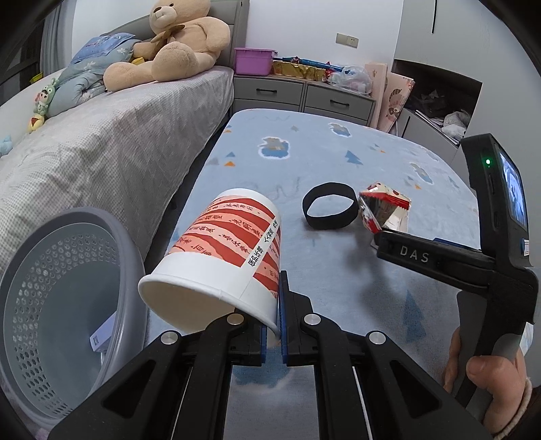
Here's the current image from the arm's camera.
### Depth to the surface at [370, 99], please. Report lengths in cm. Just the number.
104.9

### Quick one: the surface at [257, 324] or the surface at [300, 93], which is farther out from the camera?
surface at [300, 93]

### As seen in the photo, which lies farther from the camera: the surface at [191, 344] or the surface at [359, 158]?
surface at [359, 158]

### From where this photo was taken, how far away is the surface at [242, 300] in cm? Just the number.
7.7

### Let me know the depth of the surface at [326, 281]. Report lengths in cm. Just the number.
18.0

